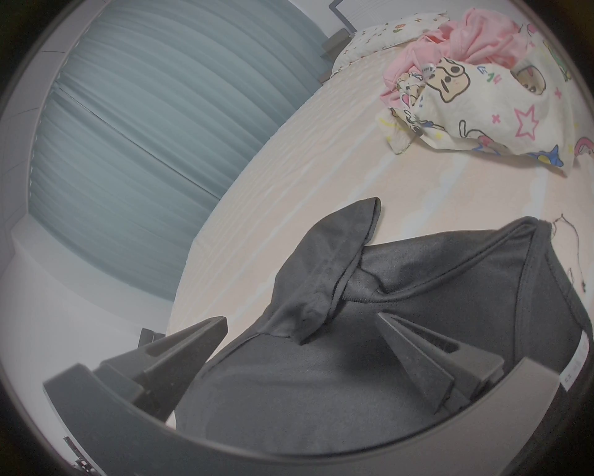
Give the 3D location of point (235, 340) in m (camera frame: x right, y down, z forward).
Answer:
(-0.081, 0.135, 0.183)

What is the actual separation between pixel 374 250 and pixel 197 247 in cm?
92.4

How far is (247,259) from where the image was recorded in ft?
0.91

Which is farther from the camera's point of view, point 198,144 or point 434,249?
point 198,144

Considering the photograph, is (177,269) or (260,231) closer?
(260,231)

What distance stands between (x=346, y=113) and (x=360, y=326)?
407mm

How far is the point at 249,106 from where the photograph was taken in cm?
97.4

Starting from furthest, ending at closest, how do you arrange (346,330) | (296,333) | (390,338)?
(296,333), (346,330), (390,338)

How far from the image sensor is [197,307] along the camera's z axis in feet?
1.19

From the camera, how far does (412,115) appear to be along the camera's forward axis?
106 mm

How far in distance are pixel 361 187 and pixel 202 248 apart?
72.4cm

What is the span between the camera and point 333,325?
0.11 metres

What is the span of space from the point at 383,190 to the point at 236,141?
1.30 metres

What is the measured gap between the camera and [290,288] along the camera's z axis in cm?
14.3

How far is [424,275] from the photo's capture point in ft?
0.27

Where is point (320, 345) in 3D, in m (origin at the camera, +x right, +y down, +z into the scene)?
(0.018, 0.081, 0.107)

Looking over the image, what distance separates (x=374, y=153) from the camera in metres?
0.18

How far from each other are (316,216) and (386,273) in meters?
0.12

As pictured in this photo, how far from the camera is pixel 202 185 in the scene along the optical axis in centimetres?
118.2

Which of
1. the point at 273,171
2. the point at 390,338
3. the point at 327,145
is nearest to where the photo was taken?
the point at 390,338

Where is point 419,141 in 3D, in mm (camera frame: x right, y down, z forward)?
(138, -108, 135)

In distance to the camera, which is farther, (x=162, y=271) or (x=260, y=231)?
(x=162, y=271)

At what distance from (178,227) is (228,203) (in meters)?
1.03
